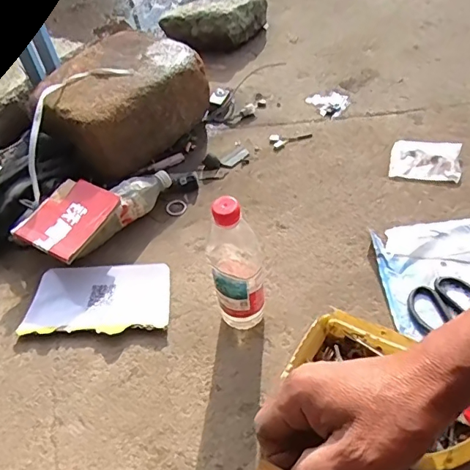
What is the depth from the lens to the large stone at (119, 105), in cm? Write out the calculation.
Opposite edges: (69, 140), (190, 47)
True size parallel to the image plane ~ 29.1 cm
Apparent size = sqrt((190 - 69)**2 + (140 - 47)**2) = 153 px
Focal length ~ 480 px
Distance from the camera = focal length * true size / apparent size = 480 * 29.1 / 153 = 91.3 cm
